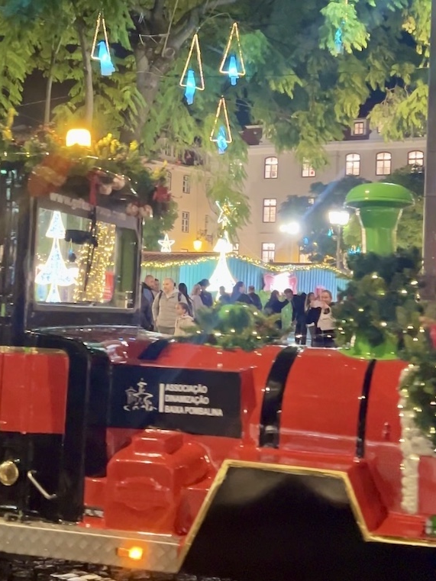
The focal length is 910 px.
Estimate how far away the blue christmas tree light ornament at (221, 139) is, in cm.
1282.8
